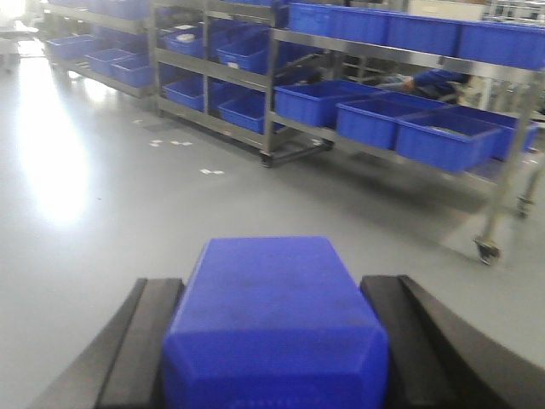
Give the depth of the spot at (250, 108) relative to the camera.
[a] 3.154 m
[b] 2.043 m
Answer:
a
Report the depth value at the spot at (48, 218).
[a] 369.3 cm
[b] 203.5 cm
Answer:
b
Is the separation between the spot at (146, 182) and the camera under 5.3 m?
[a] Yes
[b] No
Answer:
a
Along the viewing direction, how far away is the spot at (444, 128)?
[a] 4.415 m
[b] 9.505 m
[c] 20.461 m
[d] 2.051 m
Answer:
d
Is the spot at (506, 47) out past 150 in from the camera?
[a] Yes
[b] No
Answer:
b
